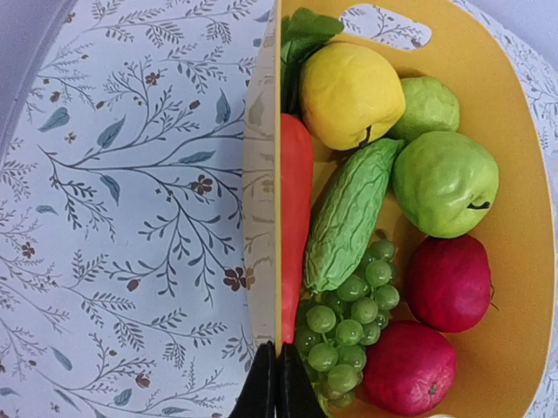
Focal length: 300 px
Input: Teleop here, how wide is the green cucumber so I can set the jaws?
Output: 3.7 centimeters
